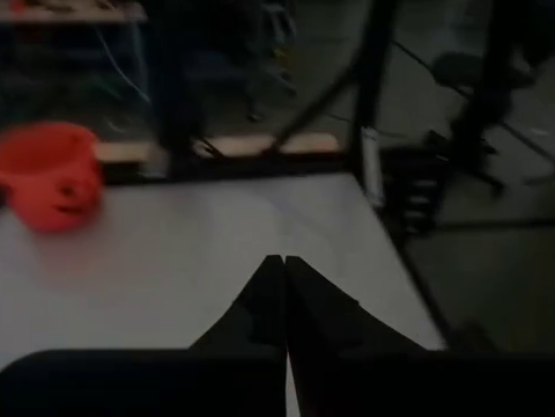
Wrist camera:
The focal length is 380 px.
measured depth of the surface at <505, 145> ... 279 cm
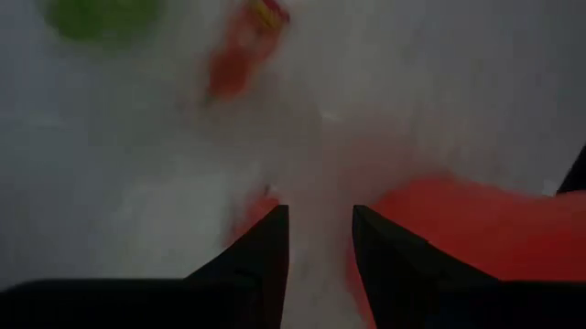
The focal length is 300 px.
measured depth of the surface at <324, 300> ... 19 cm
